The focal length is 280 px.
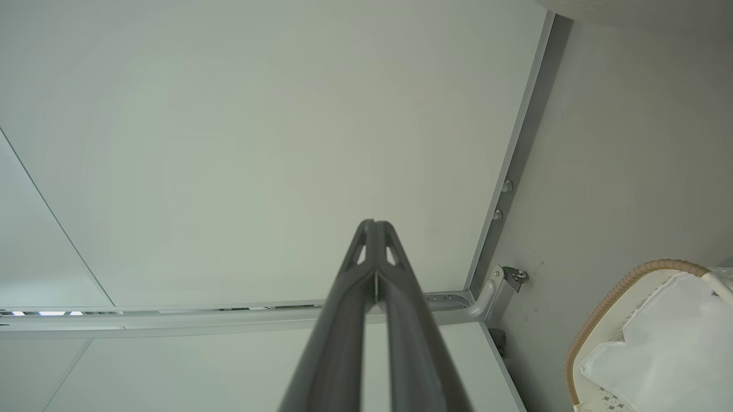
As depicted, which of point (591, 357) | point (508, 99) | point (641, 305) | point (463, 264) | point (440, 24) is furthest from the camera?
point (463, 264)

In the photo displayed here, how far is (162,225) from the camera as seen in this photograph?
705 mm

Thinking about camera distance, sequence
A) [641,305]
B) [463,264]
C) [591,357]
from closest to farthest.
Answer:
[641,305] < [591,357] < [463,264]

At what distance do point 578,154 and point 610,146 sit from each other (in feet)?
0.24

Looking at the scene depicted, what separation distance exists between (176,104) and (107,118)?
0.483 ft

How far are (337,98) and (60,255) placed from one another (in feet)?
2.75

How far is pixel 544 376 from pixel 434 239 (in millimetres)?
437

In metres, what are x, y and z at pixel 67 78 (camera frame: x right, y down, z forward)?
(-0.580, -0.250, 0.511)

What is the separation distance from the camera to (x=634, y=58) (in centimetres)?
45.0

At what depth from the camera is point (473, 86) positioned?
0.62m

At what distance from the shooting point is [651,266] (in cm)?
31.2

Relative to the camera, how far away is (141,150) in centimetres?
60.2

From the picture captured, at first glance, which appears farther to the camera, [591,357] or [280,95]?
[280,95]

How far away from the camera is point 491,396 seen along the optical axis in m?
0.68

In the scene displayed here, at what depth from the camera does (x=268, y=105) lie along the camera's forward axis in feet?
1.97

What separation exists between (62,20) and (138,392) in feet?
2.59

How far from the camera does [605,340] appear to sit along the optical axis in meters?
0.40

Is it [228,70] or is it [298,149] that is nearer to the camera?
[228,70]

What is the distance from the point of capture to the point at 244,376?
0.68 metres

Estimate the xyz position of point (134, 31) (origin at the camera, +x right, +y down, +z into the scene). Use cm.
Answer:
(-42.7, -32.3, 49.2)

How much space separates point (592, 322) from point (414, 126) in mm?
489

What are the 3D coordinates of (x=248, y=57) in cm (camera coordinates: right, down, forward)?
(-23.3, -29.5, 54.9)

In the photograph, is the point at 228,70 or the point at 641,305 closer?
the point at 641,305
